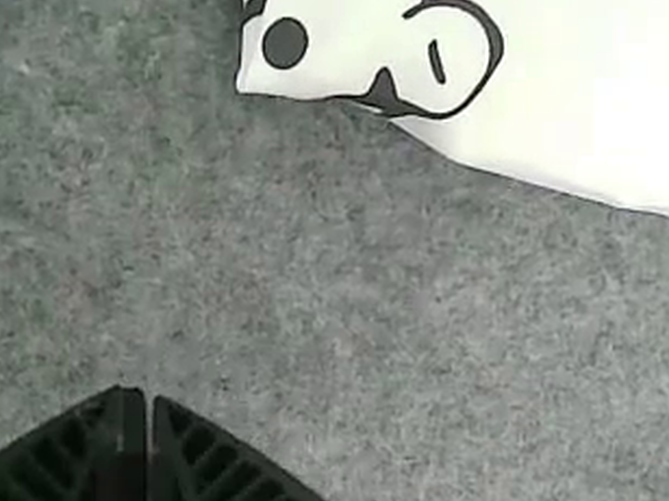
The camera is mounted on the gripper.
Estimate depth: the surface at column 70, row 428.
(A) 7.1 in
(B) 2.2 in
(C) 4.8 in
(D) 3.2 in
=> C
Where along the depth axis is the surface at column 179, row 358, counting from the camera?
(A) 6.6 in
(B) 21.4 in
(C) 14.5 in
(D) 9.8 in
=> D
What distance separates the surface at column 255, row 76 from the camera?
(A) 8.4 in
(B) 17.5 in
=> A
Tell me if the surface at column 31, row 280 is beyond 5.3 in from the camera.
(A) No
(B) Yes
=> B
